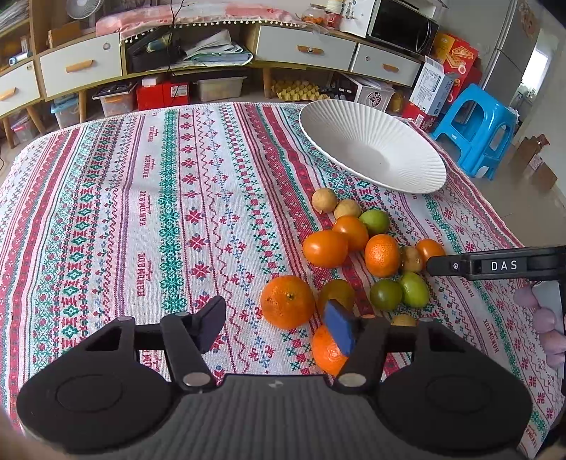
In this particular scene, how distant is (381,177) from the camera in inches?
12.13

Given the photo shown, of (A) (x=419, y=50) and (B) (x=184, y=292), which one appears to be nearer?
(B) (x=184, y=292)

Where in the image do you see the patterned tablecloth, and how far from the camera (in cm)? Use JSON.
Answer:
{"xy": [169, 219], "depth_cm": 22.8}

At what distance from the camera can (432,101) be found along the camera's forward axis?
1.108 meters

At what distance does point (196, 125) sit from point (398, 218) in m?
0.286

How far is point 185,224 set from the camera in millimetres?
226

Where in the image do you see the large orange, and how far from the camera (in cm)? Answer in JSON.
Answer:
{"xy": [287, 302], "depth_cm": 16.7}

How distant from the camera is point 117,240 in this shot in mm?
206

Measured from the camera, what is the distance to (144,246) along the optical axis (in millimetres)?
207

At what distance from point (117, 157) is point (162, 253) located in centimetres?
16.3

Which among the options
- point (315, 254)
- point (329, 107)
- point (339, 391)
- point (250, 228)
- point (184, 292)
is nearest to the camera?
point (339, 391)

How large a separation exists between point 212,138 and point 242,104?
0.101m

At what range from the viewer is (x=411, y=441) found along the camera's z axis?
0.036 m

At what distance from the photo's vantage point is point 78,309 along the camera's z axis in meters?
0.163

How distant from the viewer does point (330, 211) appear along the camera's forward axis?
258 mm

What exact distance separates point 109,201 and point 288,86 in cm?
125.8

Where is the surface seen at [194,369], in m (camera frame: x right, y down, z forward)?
(-0.022, 0.035, 0.064)

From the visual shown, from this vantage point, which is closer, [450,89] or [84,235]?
[84,235]

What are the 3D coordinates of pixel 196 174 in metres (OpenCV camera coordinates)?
(-0.084, -0.072, 0.268)
